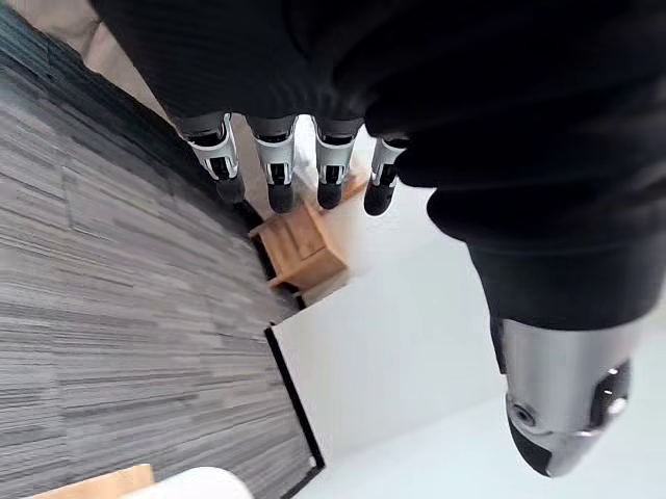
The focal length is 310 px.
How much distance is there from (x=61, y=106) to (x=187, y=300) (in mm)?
763

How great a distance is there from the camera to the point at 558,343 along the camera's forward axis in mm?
72

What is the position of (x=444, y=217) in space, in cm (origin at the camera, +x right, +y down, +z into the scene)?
(2.4, -1.0, 7.1)

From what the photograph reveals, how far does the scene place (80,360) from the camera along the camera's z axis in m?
0.688

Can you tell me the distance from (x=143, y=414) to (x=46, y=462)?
8.45 inches

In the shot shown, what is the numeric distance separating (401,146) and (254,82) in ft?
0.269

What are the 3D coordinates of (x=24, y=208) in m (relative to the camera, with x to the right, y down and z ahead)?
(-0.755, -0.125, 0.744)

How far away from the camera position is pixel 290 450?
119.4cm

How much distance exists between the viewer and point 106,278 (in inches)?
33.49

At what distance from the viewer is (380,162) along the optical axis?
0.539ft

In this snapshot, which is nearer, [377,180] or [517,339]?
[517,339]

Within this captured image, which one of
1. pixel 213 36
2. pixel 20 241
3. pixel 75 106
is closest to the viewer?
pixel 213 36

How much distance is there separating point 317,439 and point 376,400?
0.301m

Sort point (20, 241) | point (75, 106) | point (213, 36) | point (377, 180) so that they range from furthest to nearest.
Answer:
point (75, 106) → point (20, 241) → point (377, 180) → point (213, 36)

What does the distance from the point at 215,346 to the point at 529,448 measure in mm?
1155

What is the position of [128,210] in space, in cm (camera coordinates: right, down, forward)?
(-72.1, -17.1, 106.9)

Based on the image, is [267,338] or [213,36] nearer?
[213,36]

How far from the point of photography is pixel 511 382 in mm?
89

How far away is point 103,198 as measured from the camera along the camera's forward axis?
997 mm

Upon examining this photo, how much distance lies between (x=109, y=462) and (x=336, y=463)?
88.4 centimetres

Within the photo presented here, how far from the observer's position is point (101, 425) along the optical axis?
2.165 ft

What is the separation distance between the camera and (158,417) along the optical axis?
78.6cm

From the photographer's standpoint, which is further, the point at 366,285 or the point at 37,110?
the point at 366,285
